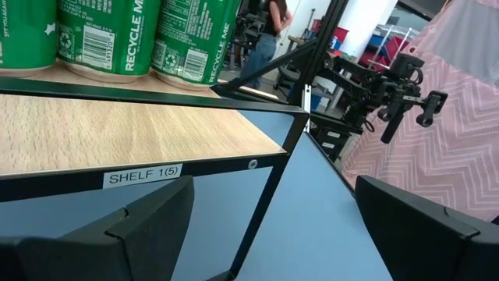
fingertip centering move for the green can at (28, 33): Left 0.136 m; up 0.065 m
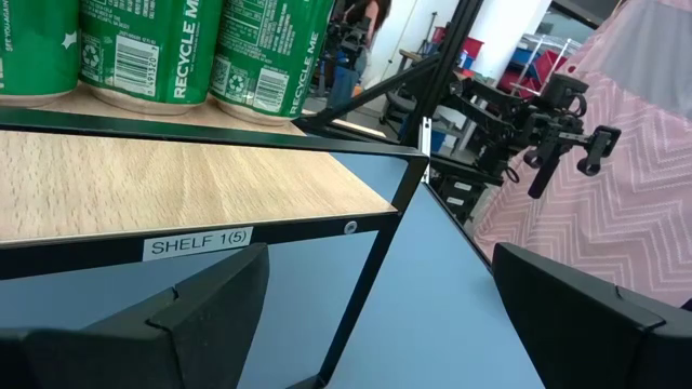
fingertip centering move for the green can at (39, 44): Left 0.136 m; up 0.066 m
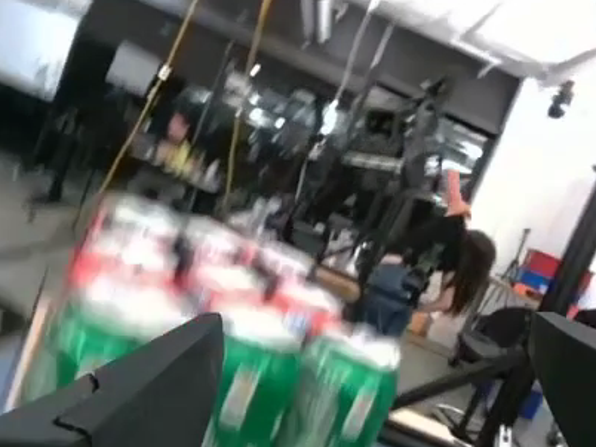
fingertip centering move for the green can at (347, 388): Left 0.003 m; down 0.106 m
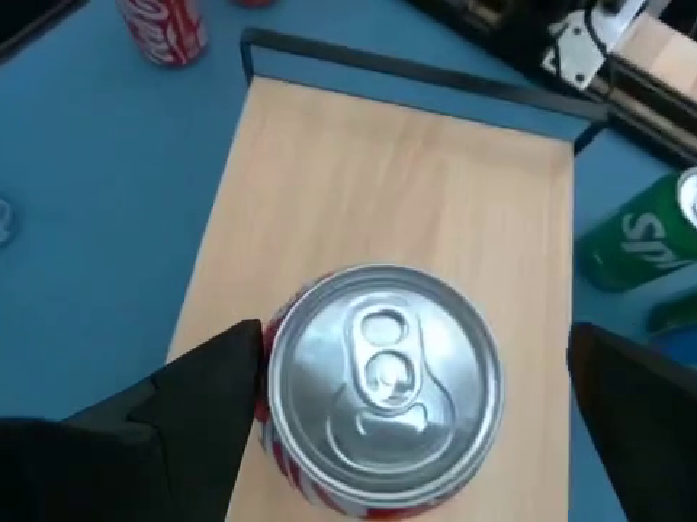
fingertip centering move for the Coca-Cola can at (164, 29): Left 0.189 m; up 0.104 m
